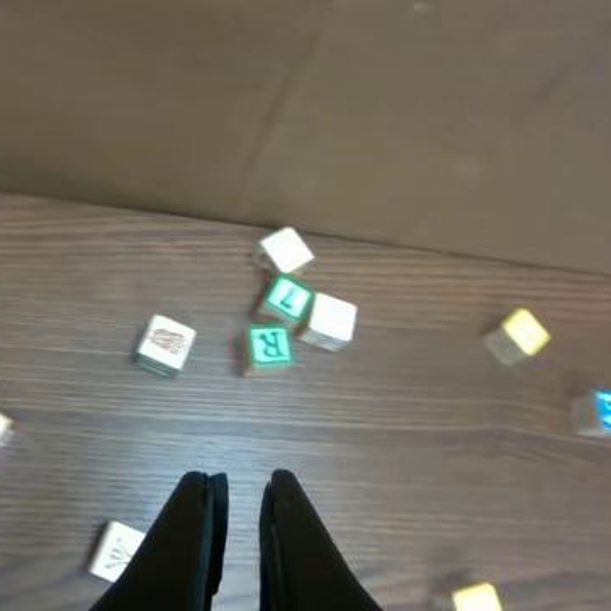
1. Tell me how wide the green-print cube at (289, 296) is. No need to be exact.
3 centimetres
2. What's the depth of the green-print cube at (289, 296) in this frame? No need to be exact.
42 centimetres
